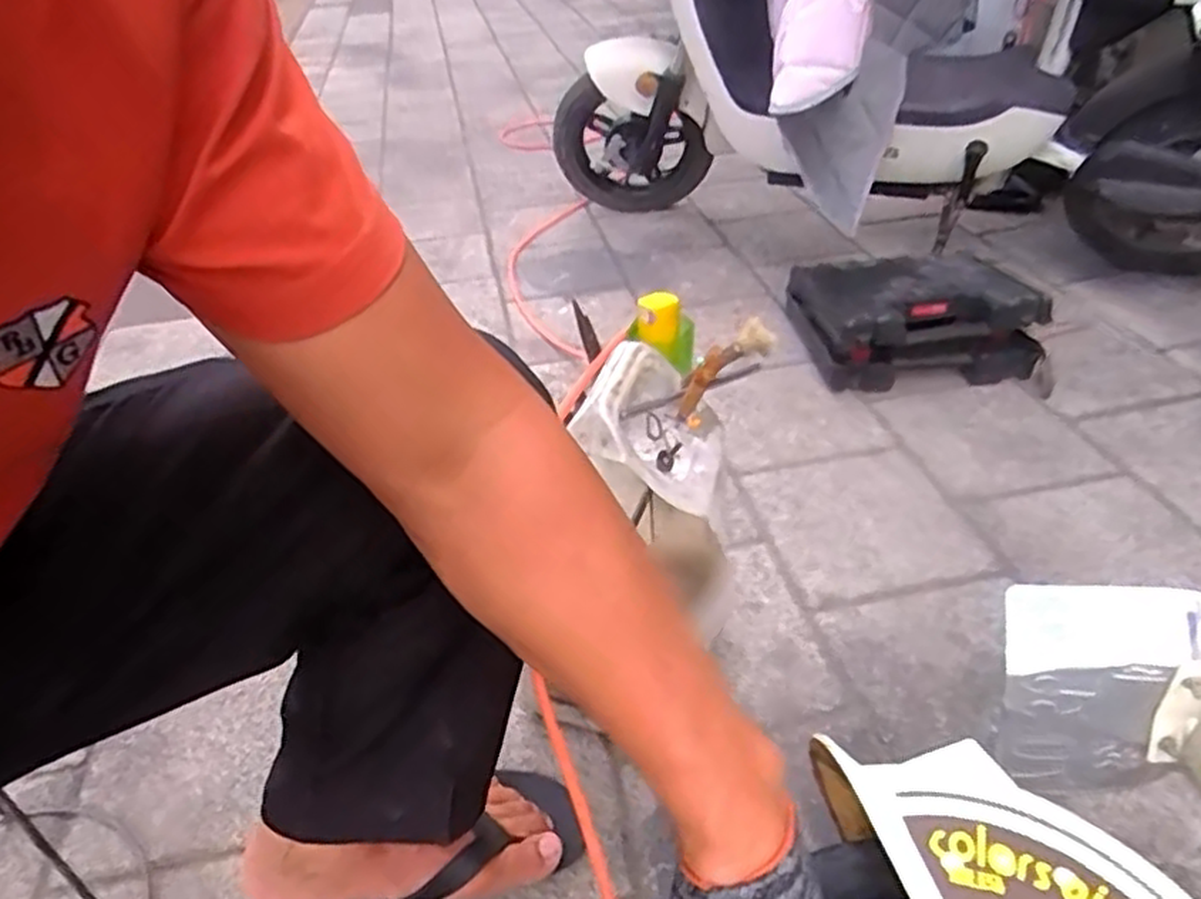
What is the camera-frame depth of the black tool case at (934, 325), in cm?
132.1
